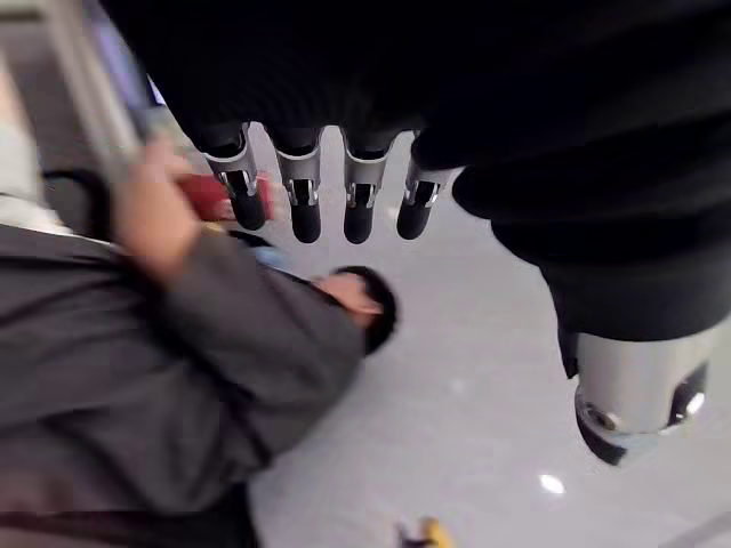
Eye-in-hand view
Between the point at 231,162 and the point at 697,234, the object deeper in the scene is the point at 231,162.
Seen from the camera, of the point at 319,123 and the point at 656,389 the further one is the point at 656,389.
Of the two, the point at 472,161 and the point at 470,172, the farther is the point at 470,172.
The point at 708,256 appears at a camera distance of 86 millimeters.
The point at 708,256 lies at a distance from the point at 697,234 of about 10 millimeters.
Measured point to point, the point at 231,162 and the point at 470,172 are 83 millimeters apart.
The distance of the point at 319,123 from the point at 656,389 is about 178 millimeters.
